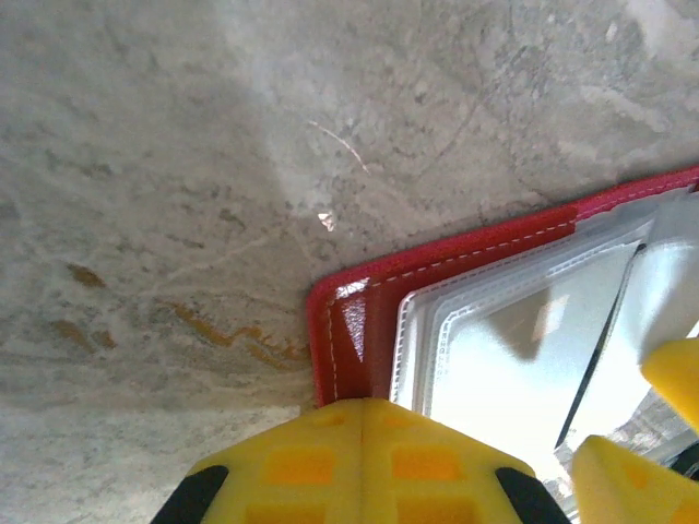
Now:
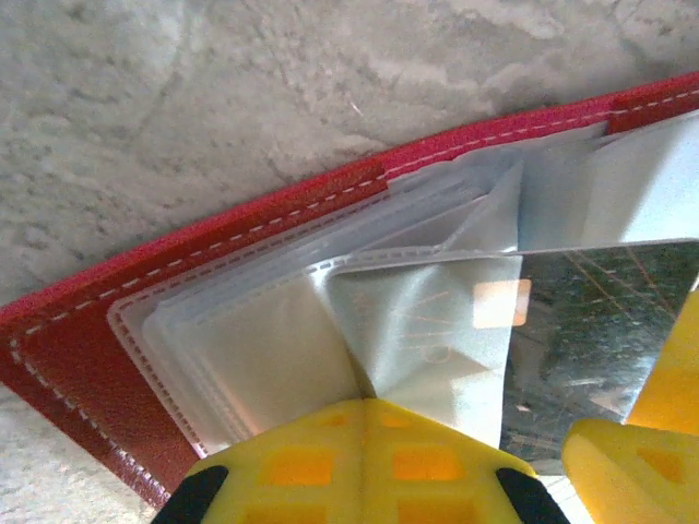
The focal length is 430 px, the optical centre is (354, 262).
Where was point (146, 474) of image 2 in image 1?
hidden
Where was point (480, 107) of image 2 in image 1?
[608, 177]
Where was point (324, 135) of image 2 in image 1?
[516, 191]
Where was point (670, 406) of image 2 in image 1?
out of view
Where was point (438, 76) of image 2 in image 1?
[592, 154]
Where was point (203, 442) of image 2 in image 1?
hidden
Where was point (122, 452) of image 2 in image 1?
hidden
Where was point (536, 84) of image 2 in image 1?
[645, 163]
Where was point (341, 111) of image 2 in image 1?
[531, 174]
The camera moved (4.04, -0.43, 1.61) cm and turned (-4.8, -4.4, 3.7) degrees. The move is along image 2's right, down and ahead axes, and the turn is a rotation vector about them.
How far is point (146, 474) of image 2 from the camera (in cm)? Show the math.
Match in image 1: hidden, so can't triangulate
Depth: about 8.2 cm
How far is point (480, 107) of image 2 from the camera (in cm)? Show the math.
Match in image 1: (608, 177)
Lens distortion: small
With the camera's turn undone = (608, 177) rotated by (4.8, 4.4, -3.7) degrees = (653, 115)
Shift in x = 653 - 480 = 173 px
Pixels from centre = 653 - 354 = 299 px
Depth = (focal length * move right - pixels from centre * move ahead) / shift = (430 * 4.04 - 299 * 1.61) / 173 = (1737.2 - 481.39) / 173 = 1255.81 / 173 = 7.3 cm
